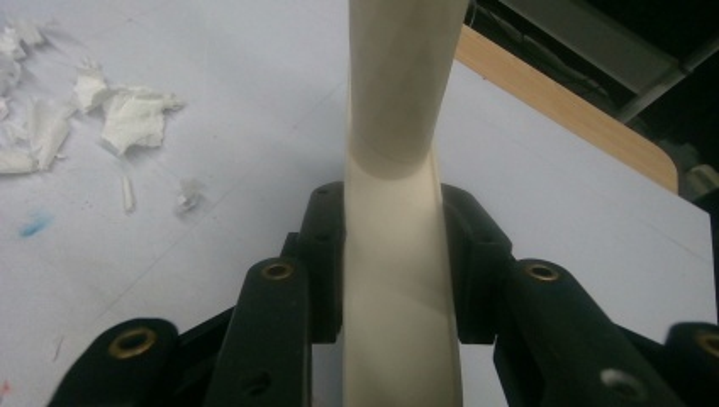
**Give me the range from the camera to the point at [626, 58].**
~1268 millimeters.

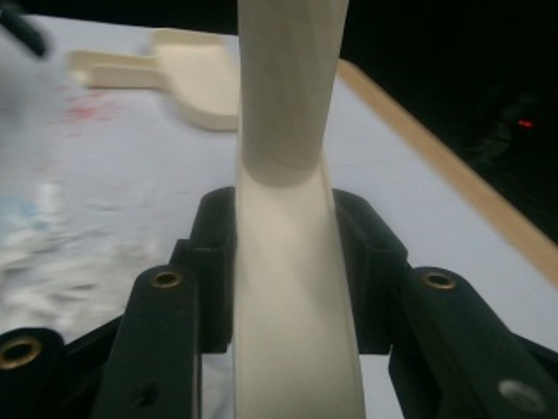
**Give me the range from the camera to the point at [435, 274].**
~75 millimeters.

